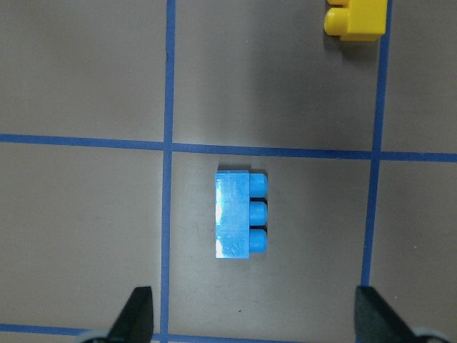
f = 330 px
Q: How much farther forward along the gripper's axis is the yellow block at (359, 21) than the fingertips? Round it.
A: 8 inches.
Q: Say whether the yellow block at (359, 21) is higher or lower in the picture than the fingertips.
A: Higher.
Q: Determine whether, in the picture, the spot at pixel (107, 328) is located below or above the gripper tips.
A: Below.
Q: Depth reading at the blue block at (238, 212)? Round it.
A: 14 inches.
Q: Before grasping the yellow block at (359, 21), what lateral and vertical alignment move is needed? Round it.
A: 5 inches to the right, then 7 inches up.
